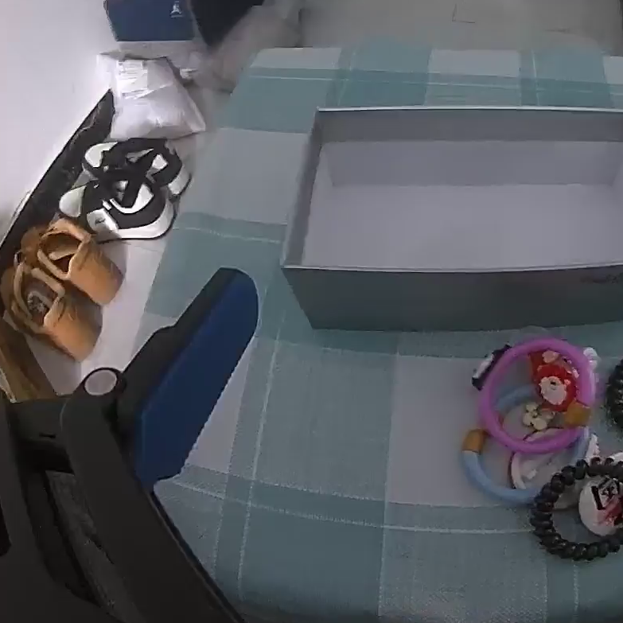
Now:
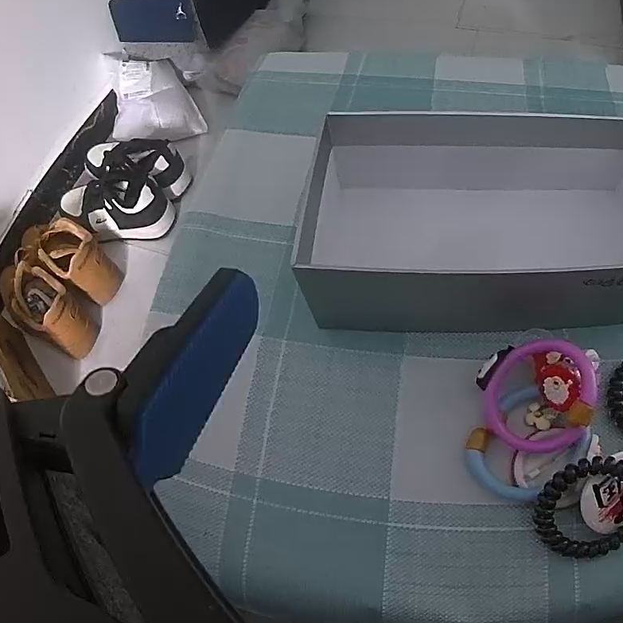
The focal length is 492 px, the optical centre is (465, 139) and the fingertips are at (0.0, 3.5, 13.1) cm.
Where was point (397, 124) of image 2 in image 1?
[389, 119]
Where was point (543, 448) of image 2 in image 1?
[540, 449]
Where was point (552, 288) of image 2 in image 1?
[549, 286]
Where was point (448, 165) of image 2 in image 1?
[441, 161]
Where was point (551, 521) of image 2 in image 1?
[549, 523]
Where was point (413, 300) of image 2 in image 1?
[406, 301]
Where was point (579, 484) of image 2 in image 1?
[577, 485]
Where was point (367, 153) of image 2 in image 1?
[359, 149]
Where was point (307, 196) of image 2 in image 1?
[298, 195]
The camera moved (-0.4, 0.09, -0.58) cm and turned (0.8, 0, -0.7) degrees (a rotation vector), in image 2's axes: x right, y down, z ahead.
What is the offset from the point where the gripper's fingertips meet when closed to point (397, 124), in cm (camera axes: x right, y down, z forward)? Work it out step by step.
Same point in image 1: (389, 119)
Lens distortion: small
With the camera's turn undone = (389, 119) rotated by (-0.8, 0, 0.7) degrees = (389, 125)
Disparity in x = 389 - 397 = -8 px, too small to triangulate
Depth ≈ 26.4 cm
Right of the camera = (x - centre x) × depth / focal length = (397 - 465) × 26.4 / 492 = -3.6 cm
Down from the camera = (y - centre y) × depth / focal length = (124 - 139) × 26.4 / 492 = -0.8 cm
From the fingertips = (right, down, depth) - fingertips = (-3.6, -0.8, 26.4) - (0.0, 3.5, 13.1) = (-3.6, -4.3, 13.3) cm
Between the fingers? no
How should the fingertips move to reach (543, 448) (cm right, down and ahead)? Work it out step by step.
Same point in image 1: (540, 449)
Lens distortion: large, but it mostly cancels out here
With the camera's turn undone = (540, 449) rotated by (-0.8, 0, 0.7) degrees = (537, 460)
Disparity in y = 460 - 448 = 12 px
Pixels from centre = 460 - 139 = 321 px
Depth = (focal length × move down - pixels from centre × move ahead) / disparity = (492 × 0.09 - 321 × (-0.58)) / 12 = (44.28 - (-186.18)) / 12 = 230.46 / 12 = 19.2 cm
Right of the camera ≈ 3.6 cm
Down from the camera ≈ 14.2 cm
From the fingertips = (right, down, depth) - fingertips = (3.6, 14.2, 19.2) - (0.0, 3.5, 13.1) = (3.6, 10.7, 6.1) cm
Between the fingers? no
